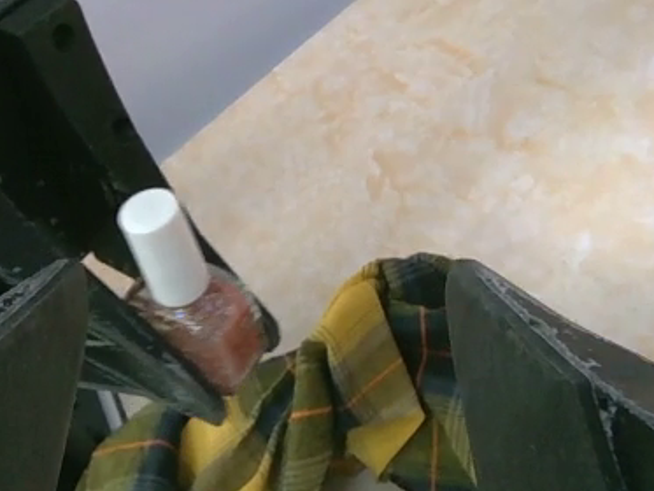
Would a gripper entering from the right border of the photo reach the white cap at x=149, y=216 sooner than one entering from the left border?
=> no
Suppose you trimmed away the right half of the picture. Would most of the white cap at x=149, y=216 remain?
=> yes
